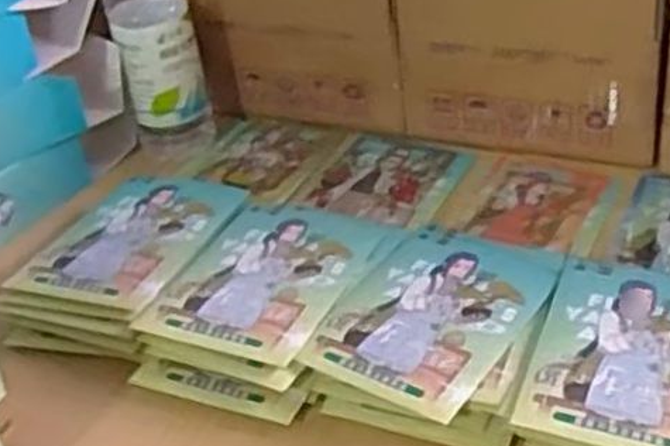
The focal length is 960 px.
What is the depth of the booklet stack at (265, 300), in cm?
61.7
